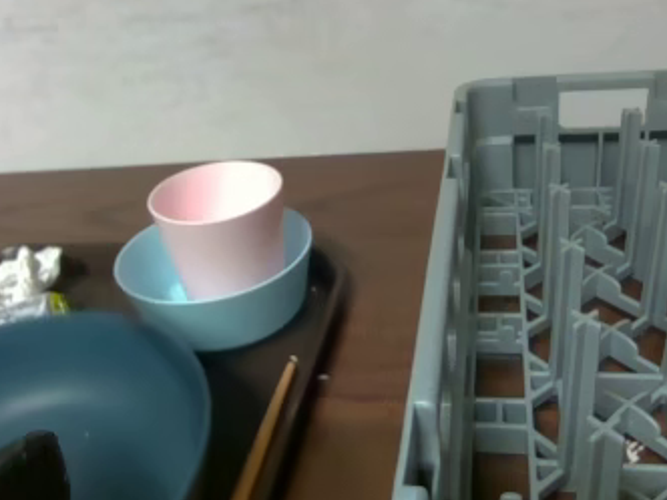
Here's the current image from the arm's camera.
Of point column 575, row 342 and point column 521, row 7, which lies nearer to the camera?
point column 575, row 342

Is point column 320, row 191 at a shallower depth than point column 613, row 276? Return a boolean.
false

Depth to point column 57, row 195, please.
62.5 cm

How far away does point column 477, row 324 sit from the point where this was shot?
35.2 cm

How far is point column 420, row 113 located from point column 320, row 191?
12.2 cm

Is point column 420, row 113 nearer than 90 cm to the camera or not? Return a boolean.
true

